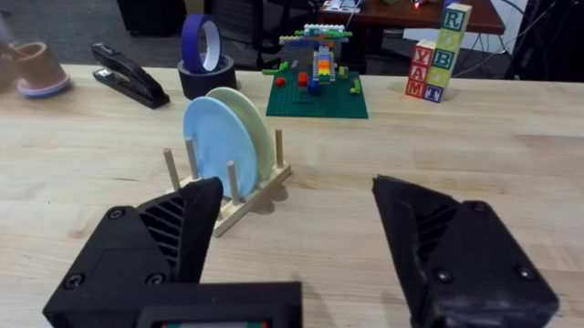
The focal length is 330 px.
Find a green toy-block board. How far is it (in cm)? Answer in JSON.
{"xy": [335, 103], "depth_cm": 54.9}
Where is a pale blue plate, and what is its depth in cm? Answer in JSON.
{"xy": [212, 124], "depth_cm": 34.1}
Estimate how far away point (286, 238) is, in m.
0.348
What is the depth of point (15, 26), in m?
3.387
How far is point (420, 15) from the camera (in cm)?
124.7
